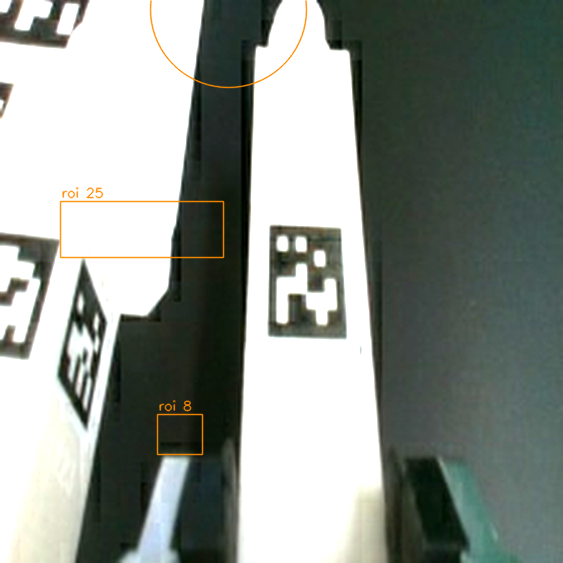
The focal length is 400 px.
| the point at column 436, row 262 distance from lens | 5.6 inches. |
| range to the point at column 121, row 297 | 5.1 inches. |
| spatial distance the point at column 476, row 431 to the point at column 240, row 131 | 4.1 inches. |
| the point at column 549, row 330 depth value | 5.3 inches. |
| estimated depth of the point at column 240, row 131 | 6.3 inches. |
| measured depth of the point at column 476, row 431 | 4.8 inches. |
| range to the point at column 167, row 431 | 4.6 inches. |
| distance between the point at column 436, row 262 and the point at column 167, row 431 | 3.8 inches. |
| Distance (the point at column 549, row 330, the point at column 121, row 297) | 5.6 inches. |
